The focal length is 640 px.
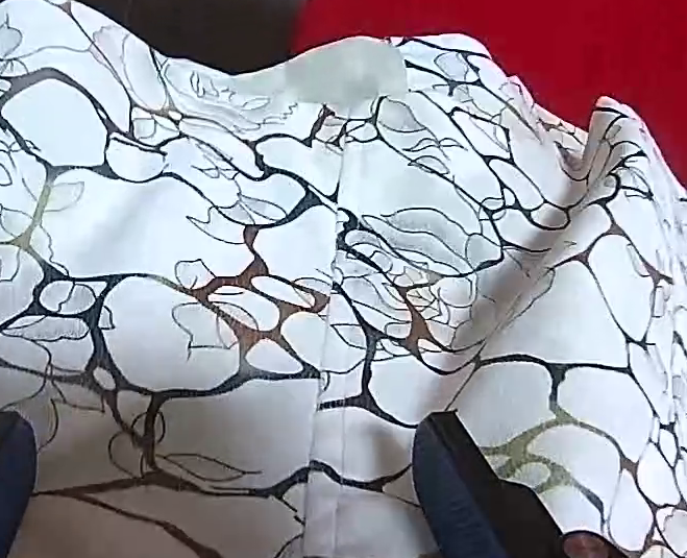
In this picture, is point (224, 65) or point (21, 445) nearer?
point (21, 445)

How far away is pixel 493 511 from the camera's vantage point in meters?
0.09

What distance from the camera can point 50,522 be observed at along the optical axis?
102 millimetres

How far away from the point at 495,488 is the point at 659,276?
11.9 centimetres

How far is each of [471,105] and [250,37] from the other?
0.577 feet

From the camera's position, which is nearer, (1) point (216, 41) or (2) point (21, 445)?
(2) point (21, 445)

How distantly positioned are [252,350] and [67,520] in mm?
64

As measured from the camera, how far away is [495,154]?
227mm

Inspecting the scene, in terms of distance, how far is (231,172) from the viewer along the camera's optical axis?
0.20 meters

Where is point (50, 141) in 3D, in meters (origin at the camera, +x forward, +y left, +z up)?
(0.172, 0.085, 0.041)

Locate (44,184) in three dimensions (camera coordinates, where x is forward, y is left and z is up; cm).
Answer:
(16.6, 8.4, 2.7)

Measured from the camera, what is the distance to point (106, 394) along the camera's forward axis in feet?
0.43

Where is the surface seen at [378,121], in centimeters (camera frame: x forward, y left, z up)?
(22.7, -1.4, 5.6)

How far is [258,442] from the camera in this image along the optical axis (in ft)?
0.45

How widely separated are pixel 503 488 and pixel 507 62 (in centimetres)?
33.9

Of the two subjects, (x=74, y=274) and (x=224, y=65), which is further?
(x=224, y=65)

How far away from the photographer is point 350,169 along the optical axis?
215mm

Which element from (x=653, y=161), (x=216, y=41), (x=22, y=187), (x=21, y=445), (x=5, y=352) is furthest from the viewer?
(x=216, y=41)

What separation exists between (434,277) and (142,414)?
0.334 feet

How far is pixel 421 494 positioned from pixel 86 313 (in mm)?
87

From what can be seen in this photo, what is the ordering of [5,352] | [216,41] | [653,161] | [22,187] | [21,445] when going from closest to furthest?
[21,445], [5,352], [22,187], [653,161], [216,41]

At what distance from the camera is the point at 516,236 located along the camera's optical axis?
0.693 ft

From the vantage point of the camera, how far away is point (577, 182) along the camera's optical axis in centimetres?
23.4
